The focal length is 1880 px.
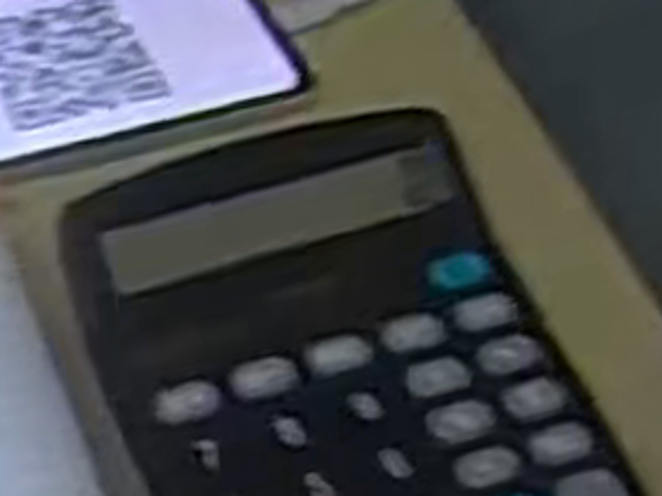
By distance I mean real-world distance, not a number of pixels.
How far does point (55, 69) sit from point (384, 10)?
10.7cm

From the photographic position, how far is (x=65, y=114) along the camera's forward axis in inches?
21.41

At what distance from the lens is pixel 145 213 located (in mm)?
480

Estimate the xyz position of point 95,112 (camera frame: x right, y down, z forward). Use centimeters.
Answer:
(-6.9, -4.0, 54.6)

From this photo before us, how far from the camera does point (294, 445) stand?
46.0 centimetres

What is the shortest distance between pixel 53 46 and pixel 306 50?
78 mm

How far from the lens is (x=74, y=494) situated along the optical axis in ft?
1.411

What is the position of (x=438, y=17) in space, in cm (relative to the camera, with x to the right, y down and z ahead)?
(3.3, -7.2, 59.4)

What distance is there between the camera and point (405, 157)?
1.675 feet

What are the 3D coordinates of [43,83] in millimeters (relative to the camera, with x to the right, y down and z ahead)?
(-85, -49, 552)

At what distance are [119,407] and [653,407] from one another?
14.9 centimetres

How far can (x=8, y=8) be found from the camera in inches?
22.67

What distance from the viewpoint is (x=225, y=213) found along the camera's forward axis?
1.581 feet

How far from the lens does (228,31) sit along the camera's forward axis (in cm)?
57.7

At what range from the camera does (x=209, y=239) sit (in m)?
0.479

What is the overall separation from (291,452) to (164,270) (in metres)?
0.058

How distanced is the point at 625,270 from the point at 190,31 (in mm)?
149
